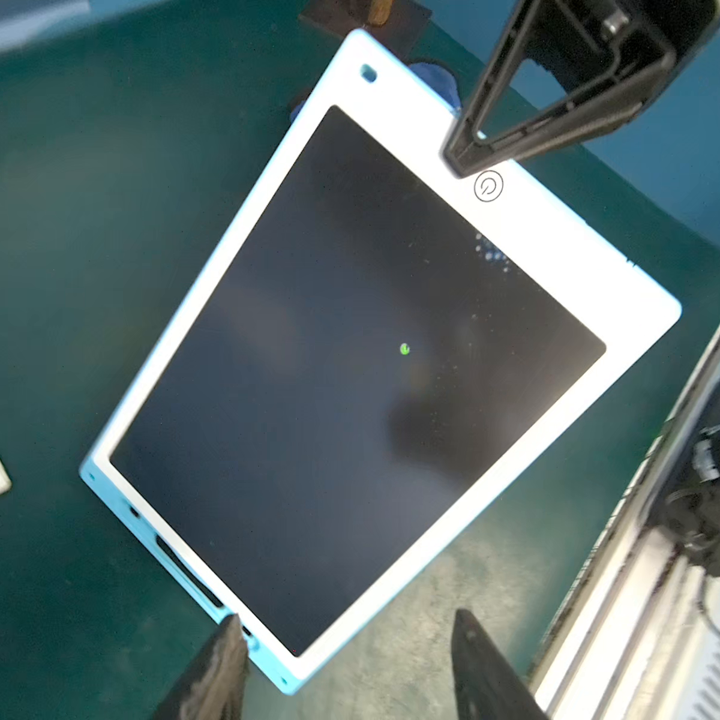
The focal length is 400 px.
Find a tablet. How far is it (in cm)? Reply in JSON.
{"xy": [407, 318], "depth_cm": 19.1}
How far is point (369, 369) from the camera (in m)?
0.202
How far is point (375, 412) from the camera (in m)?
0.206
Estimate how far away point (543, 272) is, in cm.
17.1
